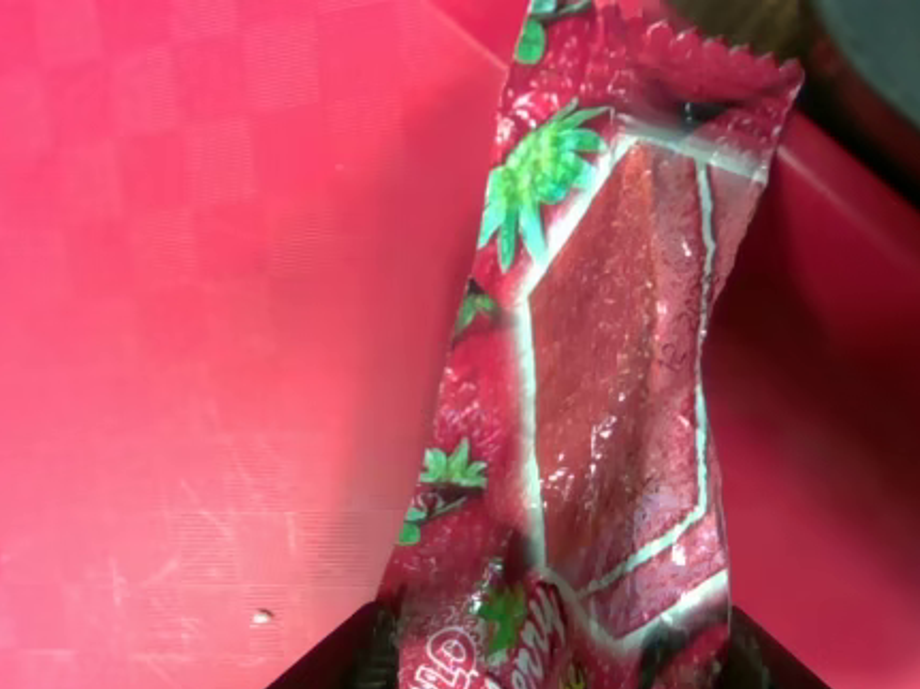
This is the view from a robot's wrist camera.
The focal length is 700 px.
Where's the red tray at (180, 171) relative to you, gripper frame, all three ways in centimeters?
left: 6.1 cm / up: 5.6 cm / forward: 4.5 cm
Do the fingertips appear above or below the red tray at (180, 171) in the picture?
below
